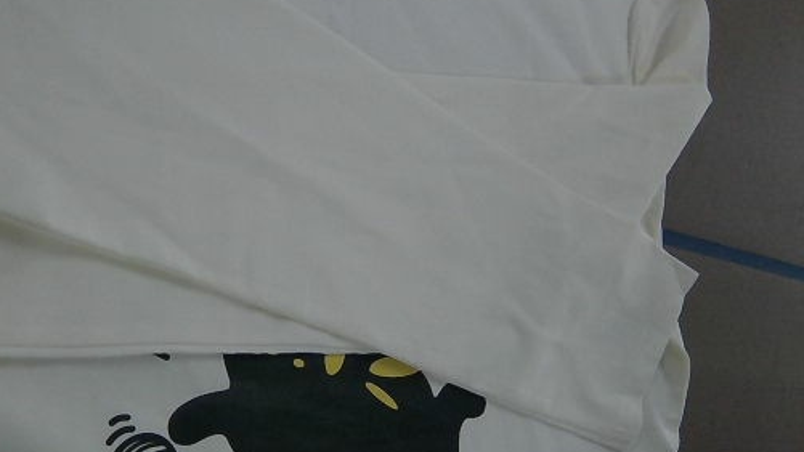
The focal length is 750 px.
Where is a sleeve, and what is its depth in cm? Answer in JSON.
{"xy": [85, 77], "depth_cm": 30.9}
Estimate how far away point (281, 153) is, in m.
0.348
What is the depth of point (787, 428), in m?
0.516
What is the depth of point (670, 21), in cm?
47.9
